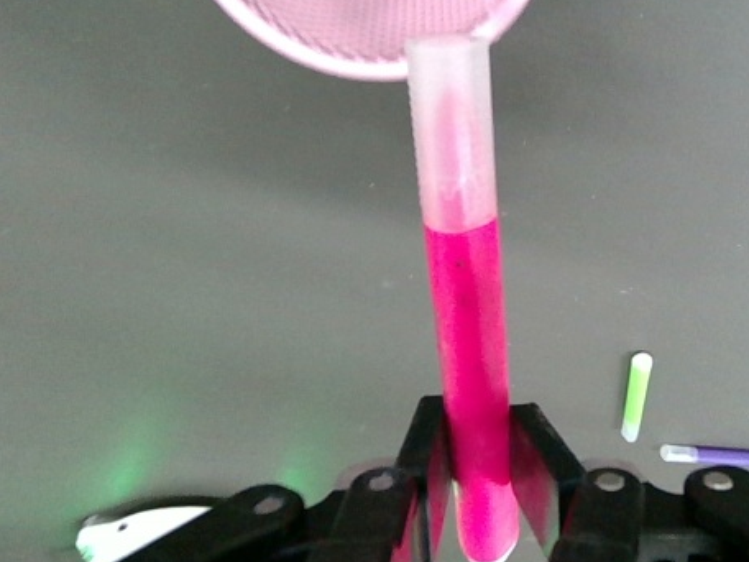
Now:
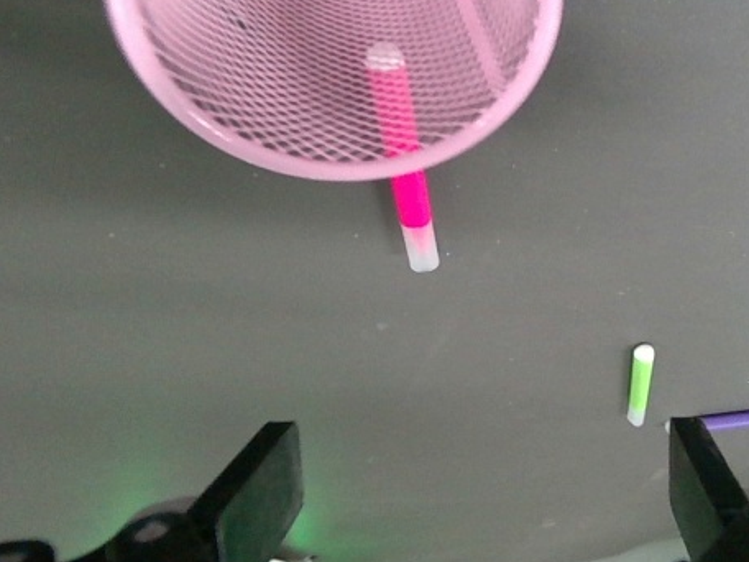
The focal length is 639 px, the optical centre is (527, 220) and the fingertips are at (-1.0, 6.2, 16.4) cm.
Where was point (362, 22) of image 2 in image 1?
out of view
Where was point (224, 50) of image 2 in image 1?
out of view
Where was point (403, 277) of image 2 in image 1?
[410, 239]
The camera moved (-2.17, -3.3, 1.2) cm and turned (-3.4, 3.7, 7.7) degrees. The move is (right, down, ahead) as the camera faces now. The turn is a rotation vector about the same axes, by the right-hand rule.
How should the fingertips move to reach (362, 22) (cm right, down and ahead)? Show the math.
In image 1: out of view, so can't triangulate
Depth by eye ~ 20.1 cm
Right of the camera = (x - centre x) * depth / focal length = (362 - 527) * 20.1 / 639 = -5.2 cm
Down from the camera = (y - centre y) * depth / focal length = (22 - 220) * 20.1 / 639 = -6.2 cm
Offset = (right, down, depth) - fingertips = (-5.2, -6.2, 20.1) - (-1.0, 6.2, 16.4) = (-4.2, -12.4, 3.7) cm
Between the fingers? no
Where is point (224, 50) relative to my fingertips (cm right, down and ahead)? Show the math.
In image 1: out of view, so can't triangulate
Depth by eye ~ 15.8 cm
Right of the camera = (x - centre x) * depth / focal length = (224 - 527) * 15.8 / 639 = -7.5 cm
Down from the camera = (y - centre y) * depth / focal length = (50 - 220) * 15.8 / 639 = -4.2 cm
Offset = (right, down, depth) - fingertips = (-7.5, -4.2, 15.8) - (-1.0, 6.2, 16.4) = (-6.5, -10.4, -0.6) cm
Between the fingers? no
